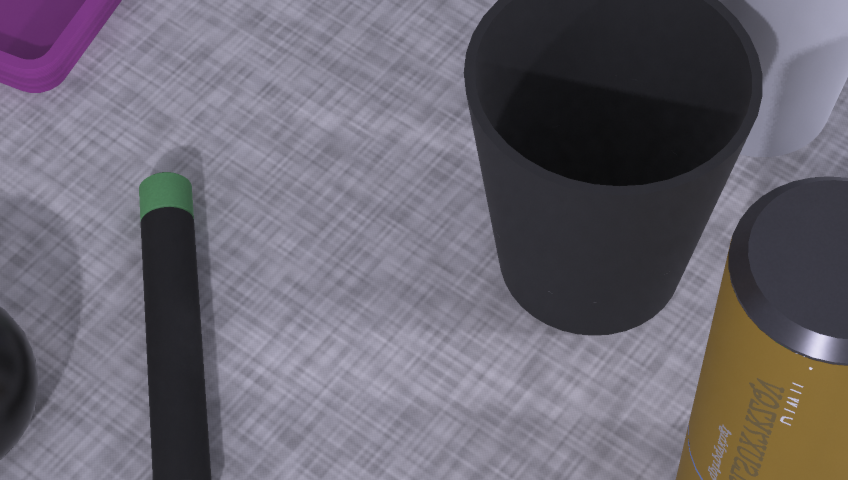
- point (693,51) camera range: 558 mm.
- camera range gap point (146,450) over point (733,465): 76 mm.
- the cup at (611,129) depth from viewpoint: 598 mm.
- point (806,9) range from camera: 553 mm.
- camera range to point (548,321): 589 mm.
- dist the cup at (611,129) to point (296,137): 108 mm.
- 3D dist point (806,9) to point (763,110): 56 mm.
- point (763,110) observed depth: 603 mm.
